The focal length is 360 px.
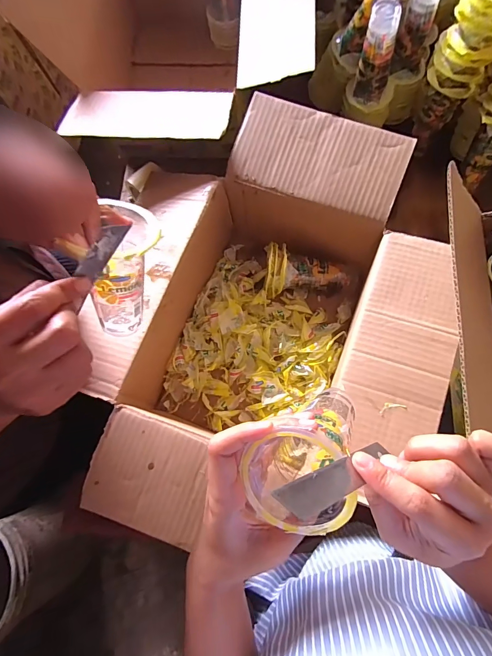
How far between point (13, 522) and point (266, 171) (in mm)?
982

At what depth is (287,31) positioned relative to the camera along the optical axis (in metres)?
0.571

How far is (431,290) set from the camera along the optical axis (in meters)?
0.420

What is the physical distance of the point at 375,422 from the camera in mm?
380

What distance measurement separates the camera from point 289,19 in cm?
57.6

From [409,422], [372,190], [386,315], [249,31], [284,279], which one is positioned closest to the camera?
[409,422]

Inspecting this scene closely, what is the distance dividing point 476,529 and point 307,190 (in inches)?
17.00

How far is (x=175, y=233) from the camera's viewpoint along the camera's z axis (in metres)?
0.503

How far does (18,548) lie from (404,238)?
3.359 feet

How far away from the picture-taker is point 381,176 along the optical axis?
0.467m

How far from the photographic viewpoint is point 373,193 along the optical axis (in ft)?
1.533

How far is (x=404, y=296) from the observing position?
0.425 m

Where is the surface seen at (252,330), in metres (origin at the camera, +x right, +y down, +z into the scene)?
(0.013, 0.006, 0.520)

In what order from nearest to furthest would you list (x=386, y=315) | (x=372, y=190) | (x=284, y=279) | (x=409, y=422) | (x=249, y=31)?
1. (x=409, y=422)
2. (x=386, y=315)
3. (x=372, y=190)
4. (x=284, y=279)
5. (x=249, y=31)

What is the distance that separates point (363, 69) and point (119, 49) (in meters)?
0.476

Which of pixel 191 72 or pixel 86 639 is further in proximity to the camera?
pixel 86 639

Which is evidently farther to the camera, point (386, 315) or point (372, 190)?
point (372, 190)

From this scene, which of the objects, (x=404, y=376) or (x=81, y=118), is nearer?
(x=404, y=376)

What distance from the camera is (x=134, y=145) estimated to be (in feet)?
2.229

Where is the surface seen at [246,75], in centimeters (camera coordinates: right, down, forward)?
(0.6, -37.2, 56.7)

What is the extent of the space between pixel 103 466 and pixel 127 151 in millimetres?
547

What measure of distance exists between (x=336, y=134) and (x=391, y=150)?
7.5 cm

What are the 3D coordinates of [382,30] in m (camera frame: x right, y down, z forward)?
(0.191, -0.406, 0.510)
